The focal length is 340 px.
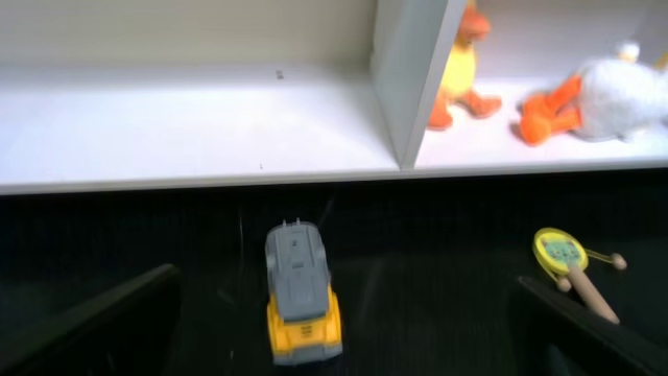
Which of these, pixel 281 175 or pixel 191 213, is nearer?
pixel 281 175

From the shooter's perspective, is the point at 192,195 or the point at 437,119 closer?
the point at 437,119

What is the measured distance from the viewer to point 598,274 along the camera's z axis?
351 mm

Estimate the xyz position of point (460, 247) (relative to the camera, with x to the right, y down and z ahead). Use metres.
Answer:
(0.146, 0.063, 0.367)

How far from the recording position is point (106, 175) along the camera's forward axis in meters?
0.29

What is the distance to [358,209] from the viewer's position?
394 millimetres

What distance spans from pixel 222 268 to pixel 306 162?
0.449ft

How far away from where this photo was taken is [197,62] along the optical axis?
40.9cm

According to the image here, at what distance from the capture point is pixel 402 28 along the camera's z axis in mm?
293

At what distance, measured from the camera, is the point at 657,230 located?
39.4 centimetres

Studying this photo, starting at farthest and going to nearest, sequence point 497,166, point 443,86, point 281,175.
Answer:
1. point 443,86
2. point 497,166
3. point 281,175

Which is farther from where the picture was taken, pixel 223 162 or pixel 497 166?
pixel 497 166

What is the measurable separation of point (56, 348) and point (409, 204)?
37.4 cm

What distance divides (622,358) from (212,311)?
30.5cm

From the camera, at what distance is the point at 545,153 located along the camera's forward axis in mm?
337

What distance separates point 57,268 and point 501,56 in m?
0.54

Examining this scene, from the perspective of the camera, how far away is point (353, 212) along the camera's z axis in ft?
1.28

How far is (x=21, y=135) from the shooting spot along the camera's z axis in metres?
0.32

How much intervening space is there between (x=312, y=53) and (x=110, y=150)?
9.77 inches

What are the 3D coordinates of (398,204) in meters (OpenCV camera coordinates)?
(0.085, 0.018, 0.402)

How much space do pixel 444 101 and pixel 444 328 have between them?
0.23m

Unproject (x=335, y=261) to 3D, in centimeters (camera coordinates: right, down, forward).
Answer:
(0.9, 7.5, 34.8)

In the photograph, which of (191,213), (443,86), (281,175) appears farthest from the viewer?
(191,213)
